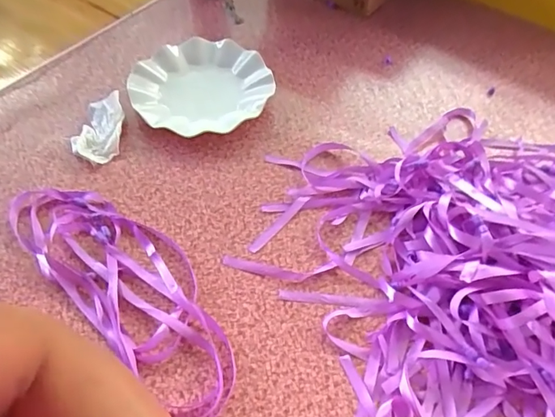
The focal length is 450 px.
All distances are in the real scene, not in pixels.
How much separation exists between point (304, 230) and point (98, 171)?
0.846 ft

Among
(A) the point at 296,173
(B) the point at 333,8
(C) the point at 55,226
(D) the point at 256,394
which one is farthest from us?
(B) the point at 333,8

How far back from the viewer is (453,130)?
0.570 meters

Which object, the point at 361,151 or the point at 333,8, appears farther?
the point at 333,8

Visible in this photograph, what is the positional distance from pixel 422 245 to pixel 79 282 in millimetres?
348

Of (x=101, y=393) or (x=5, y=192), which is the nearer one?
(x=101, y=393)

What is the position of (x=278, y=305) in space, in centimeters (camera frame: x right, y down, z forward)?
(0.1, 9.6, 44.5)

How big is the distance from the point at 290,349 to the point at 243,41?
0.503m

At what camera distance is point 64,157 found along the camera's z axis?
21.87 inches

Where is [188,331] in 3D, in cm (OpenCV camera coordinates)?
(-8.3, 11.6, 42.2)

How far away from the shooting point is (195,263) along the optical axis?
47.2 centimetres

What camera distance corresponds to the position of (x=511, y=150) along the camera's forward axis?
0.554 metres

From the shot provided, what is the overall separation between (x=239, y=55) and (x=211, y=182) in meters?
0.217

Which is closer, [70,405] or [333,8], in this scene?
[70,405]

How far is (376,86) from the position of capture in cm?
62.2

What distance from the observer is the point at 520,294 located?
393 millimetres

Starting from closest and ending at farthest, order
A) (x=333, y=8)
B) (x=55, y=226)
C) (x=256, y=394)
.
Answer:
(x=256, y=394) → (x=55, y=226) → (x=333, y=8)

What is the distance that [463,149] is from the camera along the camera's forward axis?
53.7 centimetres

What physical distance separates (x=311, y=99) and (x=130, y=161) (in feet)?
0.827

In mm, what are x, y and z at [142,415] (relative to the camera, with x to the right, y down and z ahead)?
(-100, 154, 335)

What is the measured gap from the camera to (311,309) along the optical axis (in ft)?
1.454

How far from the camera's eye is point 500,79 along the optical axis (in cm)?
62.9

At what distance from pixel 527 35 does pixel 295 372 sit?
60.5 centimetres
